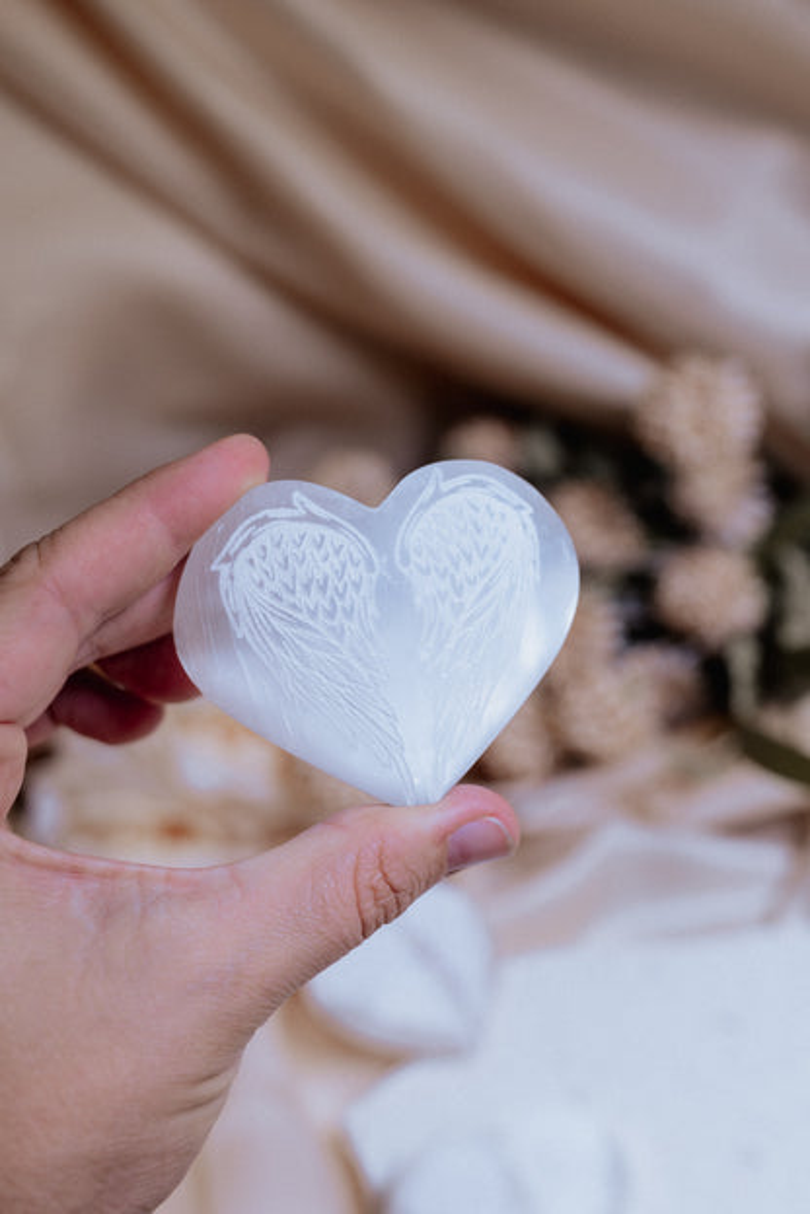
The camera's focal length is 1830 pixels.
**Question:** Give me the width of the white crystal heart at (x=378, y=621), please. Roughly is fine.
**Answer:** 3 inches wide.

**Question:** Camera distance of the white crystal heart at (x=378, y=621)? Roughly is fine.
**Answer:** The camera is 13 inches from the white crystal heart at (x=378, y=621).

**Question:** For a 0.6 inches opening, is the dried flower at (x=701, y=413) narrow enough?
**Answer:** No.

